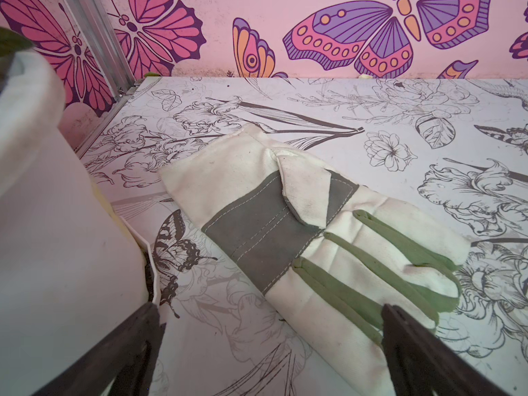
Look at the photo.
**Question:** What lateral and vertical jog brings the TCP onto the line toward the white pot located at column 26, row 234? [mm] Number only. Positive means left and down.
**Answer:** [85, -39]

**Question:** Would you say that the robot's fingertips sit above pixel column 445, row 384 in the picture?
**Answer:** yes

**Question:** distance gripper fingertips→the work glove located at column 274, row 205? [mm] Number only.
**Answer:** 127

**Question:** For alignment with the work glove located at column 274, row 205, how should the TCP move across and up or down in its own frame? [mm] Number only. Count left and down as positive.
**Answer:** [-1, 25]

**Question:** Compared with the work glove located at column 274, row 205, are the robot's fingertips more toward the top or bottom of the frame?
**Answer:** bottom

